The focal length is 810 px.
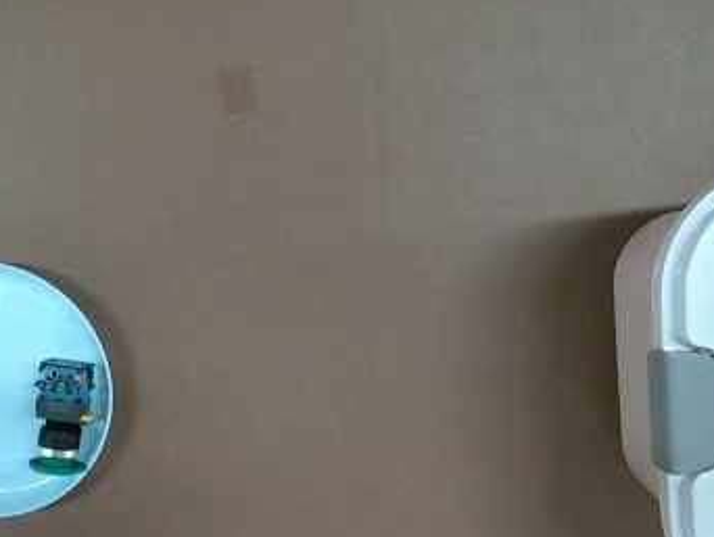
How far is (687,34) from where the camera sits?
22.60 inches

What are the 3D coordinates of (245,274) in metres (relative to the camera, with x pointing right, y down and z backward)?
(-0.078, 0.005, -0.562)

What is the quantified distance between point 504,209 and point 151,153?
0.243m

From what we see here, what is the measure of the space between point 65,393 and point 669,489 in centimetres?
37.4

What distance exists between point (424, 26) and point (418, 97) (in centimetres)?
4.6

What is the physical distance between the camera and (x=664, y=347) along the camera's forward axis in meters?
0.421

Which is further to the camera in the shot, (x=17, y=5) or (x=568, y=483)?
(x=568, y=483)

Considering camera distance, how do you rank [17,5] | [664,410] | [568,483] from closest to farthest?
[664,410] < [17,5] < [568,483]

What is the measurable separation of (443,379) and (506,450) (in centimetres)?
6.8

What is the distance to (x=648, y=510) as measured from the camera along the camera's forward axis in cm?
58.7

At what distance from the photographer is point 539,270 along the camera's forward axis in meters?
0.574

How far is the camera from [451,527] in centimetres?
57.9

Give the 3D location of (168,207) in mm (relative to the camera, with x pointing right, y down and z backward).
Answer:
(-131, -42, -556)

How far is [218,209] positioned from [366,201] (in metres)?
0.102

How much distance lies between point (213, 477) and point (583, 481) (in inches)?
10.34

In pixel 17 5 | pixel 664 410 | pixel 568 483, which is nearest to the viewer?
pixel 664 410

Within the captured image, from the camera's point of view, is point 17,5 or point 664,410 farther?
point 17,5

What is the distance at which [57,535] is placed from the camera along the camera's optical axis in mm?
561

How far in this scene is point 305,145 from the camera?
0.560 meters

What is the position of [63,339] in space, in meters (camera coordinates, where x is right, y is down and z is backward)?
(-0.207, 0.049, -0.551)

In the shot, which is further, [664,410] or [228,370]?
[228,370]

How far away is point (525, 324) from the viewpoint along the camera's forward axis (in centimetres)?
57.5

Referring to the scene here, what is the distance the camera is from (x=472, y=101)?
1.859ft
